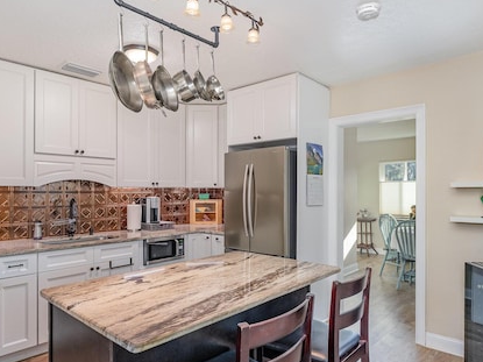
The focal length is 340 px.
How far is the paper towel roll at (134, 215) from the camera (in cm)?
379.2
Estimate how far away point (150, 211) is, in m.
3.99
